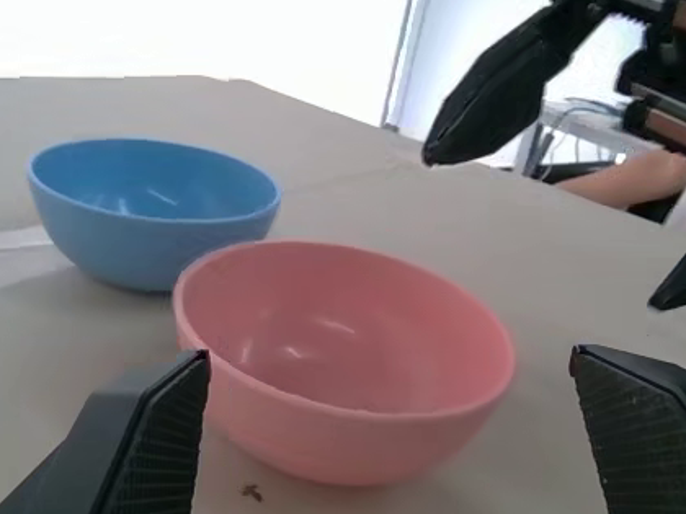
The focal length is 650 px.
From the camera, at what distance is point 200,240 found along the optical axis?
325 mm

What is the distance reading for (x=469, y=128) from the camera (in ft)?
0.714

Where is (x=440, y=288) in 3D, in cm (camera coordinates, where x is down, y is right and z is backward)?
(1.5, 4.4, -29.4)

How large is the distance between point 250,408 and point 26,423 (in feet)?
0.328

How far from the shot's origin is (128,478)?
0.066m

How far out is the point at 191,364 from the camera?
0.093 meters

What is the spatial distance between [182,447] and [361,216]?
45.5 centimetres

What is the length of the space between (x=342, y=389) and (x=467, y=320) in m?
0.064

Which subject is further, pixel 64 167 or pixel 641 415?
pixel 64 167

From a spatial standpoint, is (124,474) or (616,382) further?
(616,382)

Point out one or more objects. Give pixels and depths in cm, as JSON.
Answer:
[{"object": "pink bowl", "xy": [342, 361], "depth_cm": 30.4}]

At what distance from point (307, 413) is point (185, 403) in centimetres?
10.9

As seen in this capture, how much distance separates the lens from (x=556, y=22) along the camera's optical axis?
218mm

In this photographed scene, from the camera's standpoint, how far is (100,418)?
7.3 cm

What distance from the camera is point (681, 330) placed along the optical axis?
1.465ft

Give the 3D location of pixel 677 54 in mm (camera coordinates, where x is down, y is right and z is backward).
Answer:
(-60, 98, -195)

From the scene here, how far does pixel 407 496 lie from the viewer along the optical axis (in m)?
0.235

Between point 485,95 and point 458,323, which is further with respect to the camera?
point 458,323
